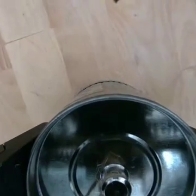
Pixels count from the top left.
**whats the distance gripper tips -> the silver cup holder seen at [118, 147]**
36 mm

